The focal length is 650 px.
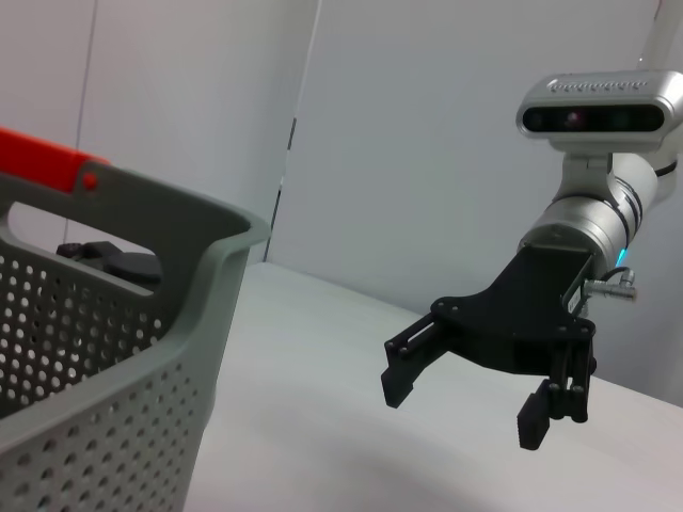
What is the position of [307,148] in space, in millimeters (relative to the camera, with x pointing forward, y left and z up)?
(860, 35, 148)

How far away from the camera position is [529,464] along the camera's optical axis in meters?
0.536

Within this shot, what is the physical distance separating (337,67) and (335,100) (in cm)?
4.1

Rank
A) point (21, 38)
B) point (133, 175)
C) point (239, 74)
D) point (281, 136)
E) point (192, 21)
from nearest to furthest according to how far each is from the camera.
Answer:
point (133, 175), point (21, 38), point (192, 21), point (239, 74), point (281, 136)

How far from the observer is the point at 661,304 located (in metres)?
0.781

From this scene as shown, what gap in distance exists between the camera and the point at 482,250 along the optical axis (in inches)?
32.39

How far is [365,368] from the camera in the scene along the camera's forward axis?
637 millimetres

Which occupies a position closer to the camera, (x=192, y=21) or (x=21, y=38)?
(x=21, y=38)

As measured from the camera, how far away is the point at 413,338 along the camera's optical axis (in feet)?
1.286

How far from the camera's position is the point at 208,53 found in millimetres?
644

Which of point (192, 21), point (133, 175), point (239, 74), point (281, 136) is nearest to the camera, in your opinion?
point (133, 175)

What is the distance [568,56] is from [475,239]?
0.238 metres

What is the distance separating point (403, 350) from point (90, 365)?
0.591 ft

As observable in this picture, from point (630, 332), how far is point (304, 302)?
1.299 feet

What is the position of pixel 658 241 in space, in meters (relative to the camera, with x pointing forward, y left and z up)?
(0.769, -0.380, 0.022)

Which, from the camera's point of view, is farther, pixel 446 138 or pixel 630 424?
pixel 446 138

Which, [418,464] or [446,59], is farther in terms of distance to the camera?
[446,59]

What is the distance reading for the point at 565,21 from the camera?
0.752m

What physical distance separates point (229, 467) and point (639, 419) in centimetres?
45.6

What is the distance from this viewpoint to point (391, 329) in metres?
0.760

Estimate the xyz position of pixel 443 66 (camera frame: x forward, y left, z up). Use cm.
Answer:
(79.6, -13.3, 23.6)

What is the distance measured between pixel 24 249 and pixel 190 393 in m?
0.165

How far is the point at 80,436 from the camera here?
205 mm
